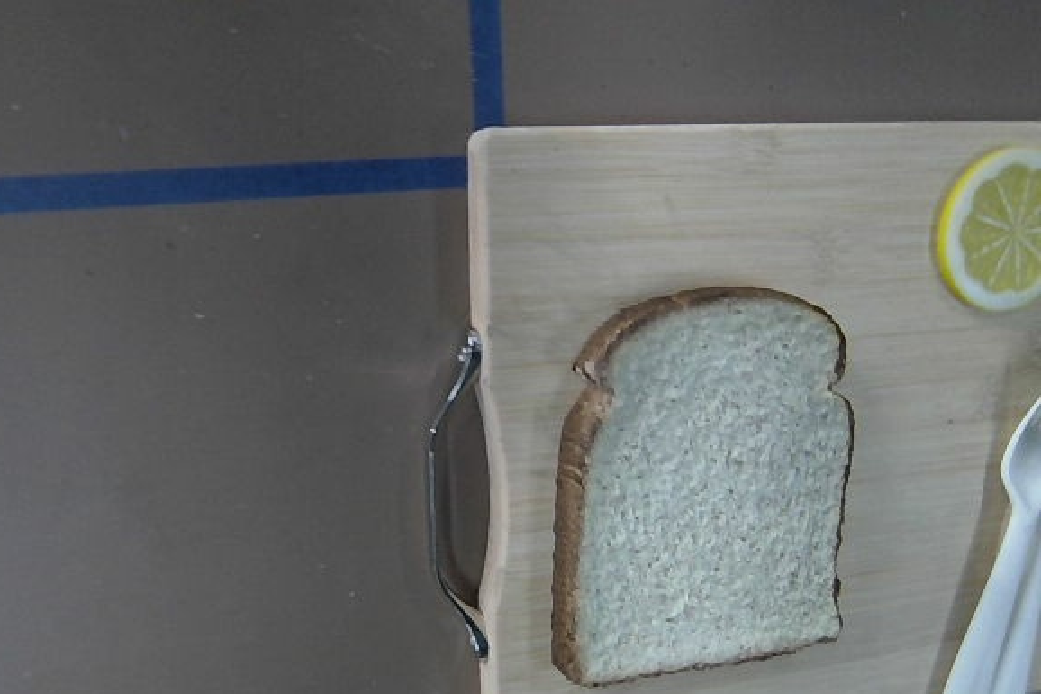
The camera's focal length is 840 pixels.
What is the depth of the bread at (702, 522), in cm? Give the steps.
Actual size ≈ 13.3 cm
Opposite edges: (702, 289), (702, 666)
Size in pixels = 666 − 289 = 377 px
Distance from the camera = focal length × actual size ÷ size in pixels = 840 × 13.3 ÷ 377 = 29.6 cm
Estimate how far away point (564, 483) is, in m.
0.278
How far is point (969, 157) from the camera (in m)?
0.294
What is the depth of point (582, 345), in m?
0.275
